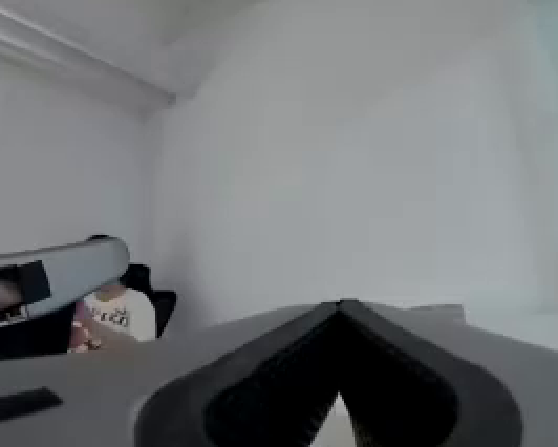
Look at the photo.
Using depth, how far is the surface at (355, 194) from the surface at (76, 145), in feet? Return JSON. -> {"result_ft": 5.1}
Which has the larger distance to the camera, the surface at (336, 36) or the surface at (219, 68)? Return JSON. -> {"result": "surface at (219, 68)"}
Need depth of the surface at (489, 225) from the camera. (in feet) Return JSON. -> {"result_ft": 3.4}
